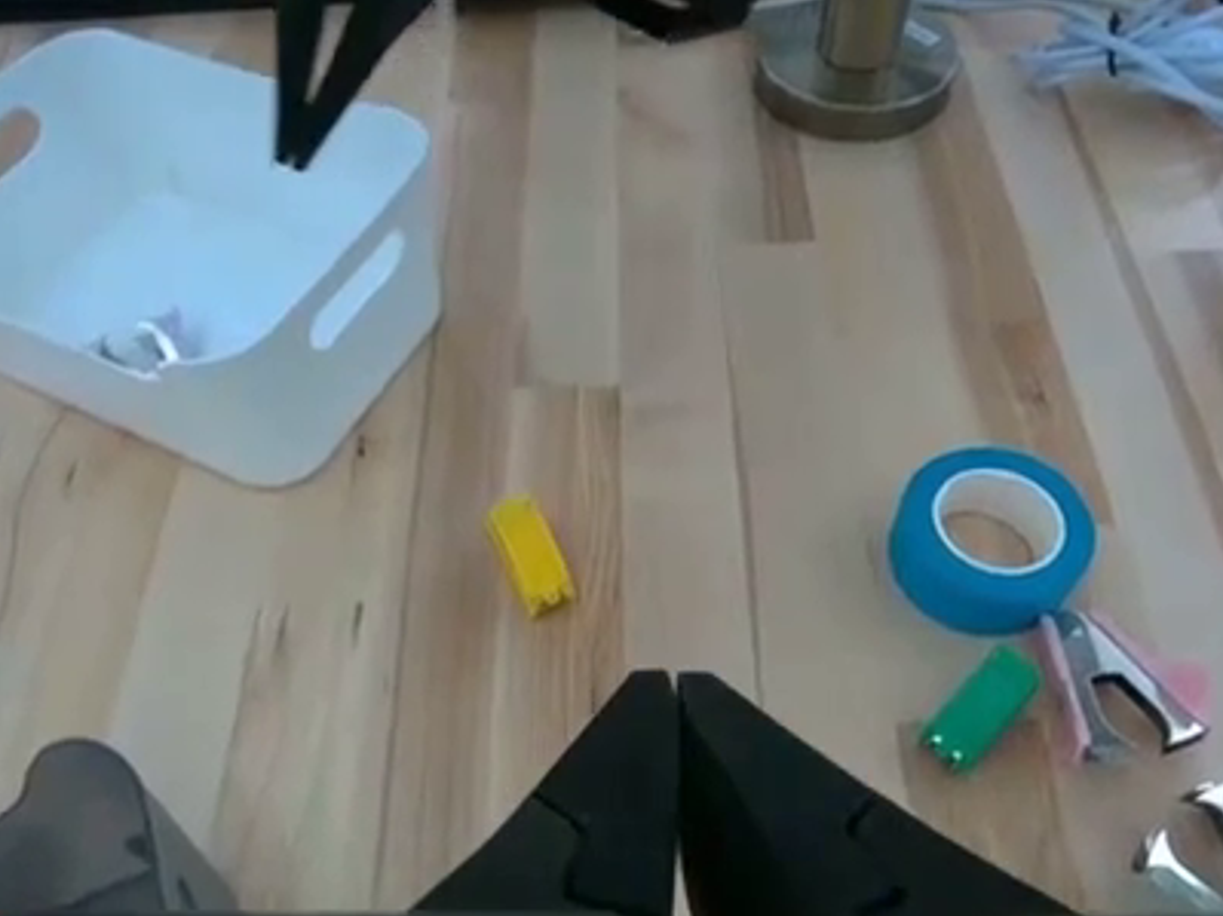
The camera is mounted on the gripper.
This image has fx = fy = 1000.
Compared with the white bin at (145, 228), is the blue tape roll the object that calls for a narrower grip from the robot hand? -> yes
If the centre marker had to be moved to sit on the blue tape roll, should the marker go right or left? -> right
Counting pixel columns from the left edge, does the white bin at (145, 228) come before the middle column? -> yes
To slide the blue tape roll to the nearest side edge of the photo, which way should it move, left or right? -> right
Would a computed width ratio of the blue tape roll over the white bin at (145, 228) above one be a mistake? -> yes
